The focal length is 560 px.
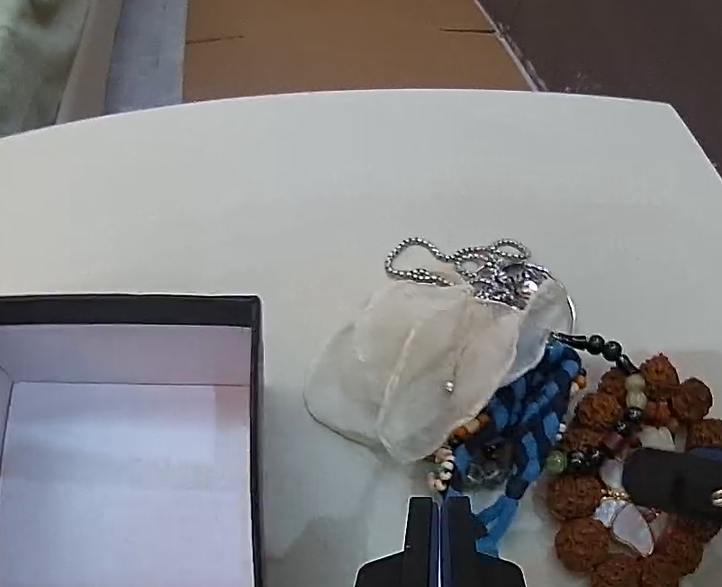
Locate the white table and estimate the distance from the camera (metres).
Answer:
(251, 176), 0.249 metres

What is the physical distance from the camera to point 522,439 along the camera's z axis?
0.552 ft

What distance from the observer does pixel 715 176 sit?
297mm

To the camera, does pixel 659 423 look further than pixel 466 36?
No

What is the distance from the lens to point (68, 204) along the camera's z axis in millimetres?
230

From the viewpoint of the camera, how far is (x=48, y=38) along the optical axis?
450mm

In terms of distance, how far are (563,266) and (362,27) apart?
40.85 inches

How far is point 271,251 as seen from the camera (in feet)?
0.750

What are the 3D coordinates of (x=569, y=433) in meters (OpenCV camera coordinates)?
(0.076, 0.050, 0.187)

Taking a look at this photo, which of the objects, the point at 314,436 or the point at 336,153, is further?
the point at 336,153

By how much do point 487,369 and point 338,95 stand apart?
0.179 metres

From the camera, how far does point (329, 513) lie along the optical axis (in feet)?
0.575

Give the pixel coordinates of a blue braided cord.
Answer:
[535, 410]

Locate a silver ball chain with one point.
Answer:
(440, 266)

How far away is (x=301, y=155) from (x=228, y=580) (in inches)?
7.35

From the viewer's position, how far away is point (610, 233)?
257mm

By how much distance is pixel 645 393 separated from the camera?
198mm

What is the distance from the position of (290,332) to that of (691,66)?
2.510 feet

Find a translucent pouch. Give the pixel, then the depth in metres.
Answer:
[413, 374], 0.184 metres

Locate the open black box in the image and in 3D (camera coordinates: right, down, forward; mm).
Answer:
(79,492), at (-100, 64, 166)

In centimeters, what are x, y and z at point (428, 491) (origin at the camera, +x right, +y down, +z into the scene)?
(2.3, 6.8, 18.3)

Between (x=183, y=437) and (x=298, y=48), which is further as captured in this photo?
(x=298, y=48)
